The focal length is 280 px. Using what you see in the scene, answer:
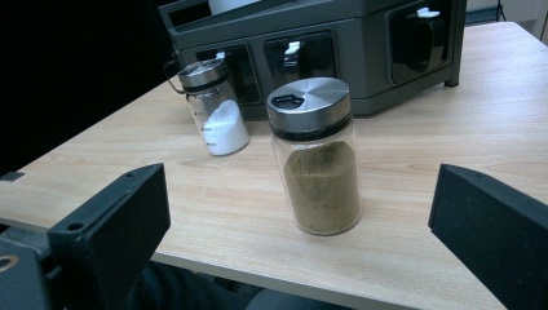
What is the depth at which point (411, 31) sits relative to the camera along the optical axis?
37.6cm

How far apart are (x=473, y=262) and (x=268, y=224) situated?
0.736 feet

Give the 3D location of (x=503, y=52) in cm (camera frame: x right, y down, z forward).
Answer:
(44.5, -19.8, 53.9)

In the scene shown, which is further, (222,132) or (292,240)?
(222,132)

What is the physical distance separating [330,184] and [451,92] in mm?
343

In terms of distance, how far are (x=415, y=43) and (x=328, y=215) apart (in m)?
0.287

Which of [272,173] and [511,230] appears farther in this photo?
[272,173]

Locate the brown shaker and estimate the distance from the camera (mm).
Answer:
(317, 160), 223 mm

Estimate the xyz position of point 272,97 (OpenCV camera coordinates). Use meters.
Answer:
(-0.001, -0.047, 0.232)

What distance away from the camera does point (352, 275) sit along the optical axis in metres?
0.223

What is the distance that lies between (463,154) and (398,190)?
0.095 meters

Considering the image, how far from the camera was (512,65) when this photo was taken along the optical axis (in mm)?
479

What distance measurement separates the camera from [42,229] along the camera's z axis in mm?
371

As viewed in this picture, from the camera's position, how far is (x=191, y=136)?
52.2cm

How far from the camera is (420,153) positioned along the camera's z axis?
333 millimetres

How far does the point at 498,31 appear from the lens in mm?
647

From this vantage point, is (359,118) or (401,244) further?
(359,118)

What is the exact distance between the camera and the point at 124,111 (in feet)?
2.504
